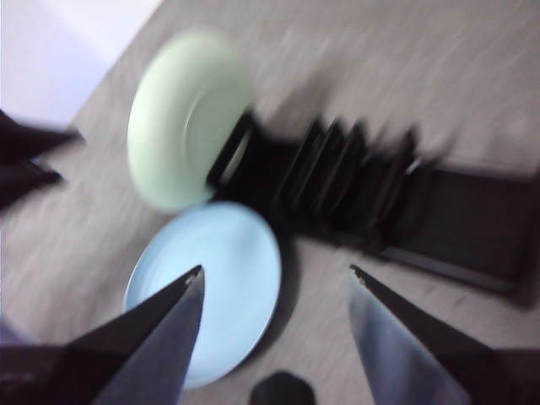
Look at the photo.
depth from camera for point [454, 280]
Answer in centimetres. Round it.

approximately 32 centimetres

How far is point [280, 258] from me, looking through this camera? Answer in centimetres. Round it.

approximately 42 centimetres

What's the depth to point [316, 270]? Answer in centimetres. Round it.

approximately 39 centimetres

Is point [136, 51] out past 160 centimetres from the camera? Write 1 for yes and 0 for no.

0

